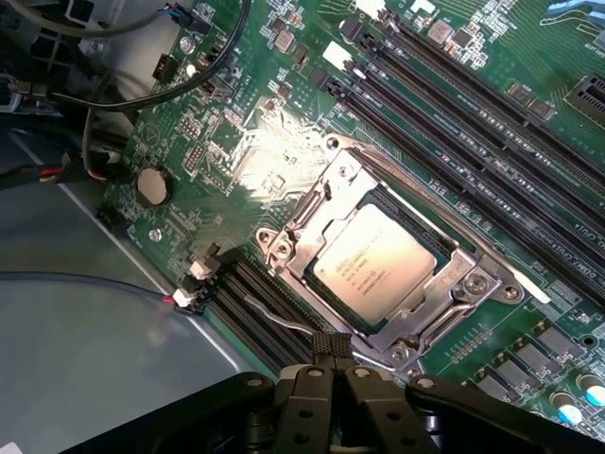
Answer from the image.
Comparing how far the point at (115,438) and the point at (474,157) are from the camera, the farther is the point at (474,157).
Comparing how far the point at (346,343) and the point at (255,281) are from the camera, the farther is the point at (255,281).
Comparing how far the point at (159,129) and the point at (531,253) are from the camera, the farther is the point at (159,129).
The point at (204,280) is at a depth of 18.4 cm.
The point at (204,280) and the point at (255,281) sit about 2.6 cm from each other.
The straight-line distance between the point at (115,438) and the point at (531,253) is 14.2 cm.
